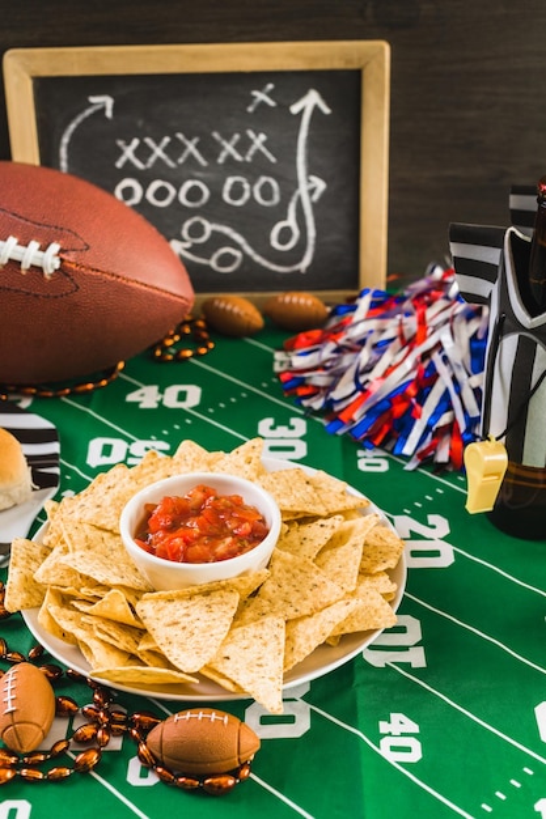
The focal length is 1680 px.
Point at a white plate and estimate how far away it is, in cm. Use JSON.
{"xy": [211, 688], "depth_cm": 104.8}
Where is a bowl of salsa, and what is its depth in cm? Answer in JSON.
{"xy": [199, 529], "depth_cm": 112.0}
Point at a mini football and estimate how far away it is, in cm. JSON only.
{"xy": [202, 742], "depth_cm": 100.9}
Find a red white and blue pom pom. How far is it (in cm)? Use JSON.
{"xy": [396, 369], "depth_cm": 142.7}
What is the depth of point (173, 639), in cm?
105.4
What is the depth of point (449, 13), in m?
1.624
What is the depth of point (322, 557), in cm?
115.6
